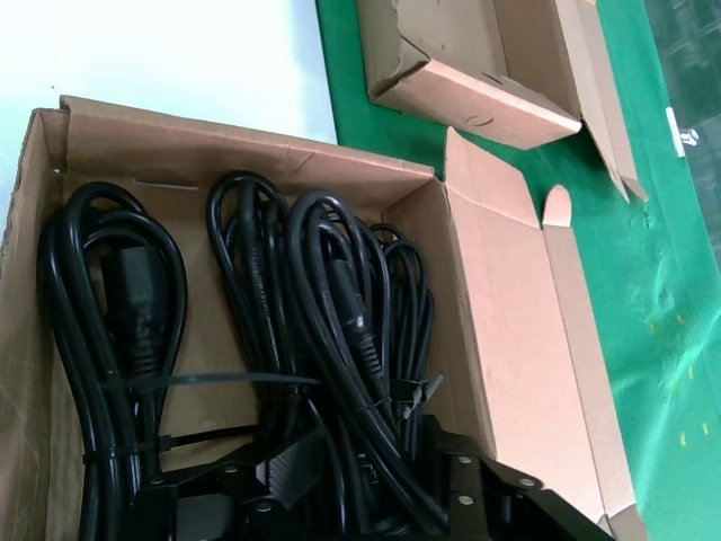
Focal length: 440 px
[request] i need the depth for the surface at [240, 17]
Use centimetres. Digits only.
[reply] 25.9
[request] Please tell me the depth of the cardboard box seen at [472, 103] as seen from the camera. Use centimetres. Digits only.
[reply] 29.9
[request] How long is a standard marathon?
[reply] A standard marathon is about 42.2 kilometres long.
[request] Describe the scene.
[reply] An open cardboard box holds several bundled black cables, with black gripper parts reaching in from the bottom of the view. Another open cardboard box sits nearby on a green surface. A plain white surface is visible at the upper left.
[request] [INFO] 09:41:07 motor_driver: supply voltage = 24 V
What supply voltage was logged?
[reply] The logged supply voltage was 24 V.
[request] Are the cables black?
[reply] Yes, they are black.
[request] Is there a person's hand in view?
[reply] No, there is no person's hand in view.
